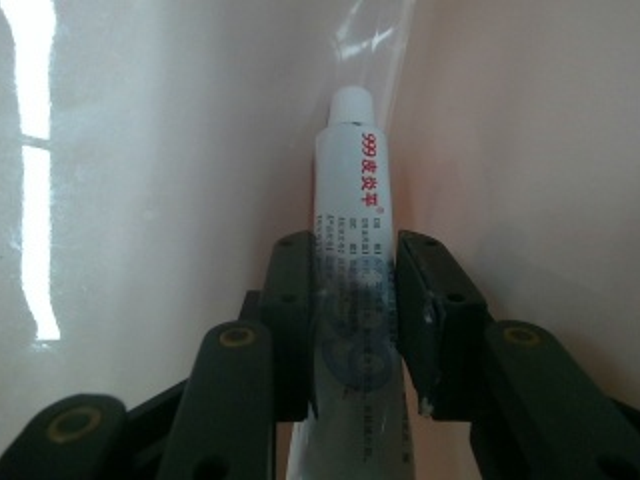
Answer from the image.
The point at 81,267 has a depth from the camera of 0.129 m.
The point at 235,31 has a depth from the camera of 0.129 m.
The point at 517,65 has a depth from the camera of 0.099 m.
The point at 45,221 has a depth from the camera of 0.123 m.
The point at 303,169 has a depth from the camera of 0.145 m.
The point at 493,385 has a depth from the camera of 0.067 m.
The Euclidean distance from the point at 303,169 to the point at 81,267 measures 0.075 m.
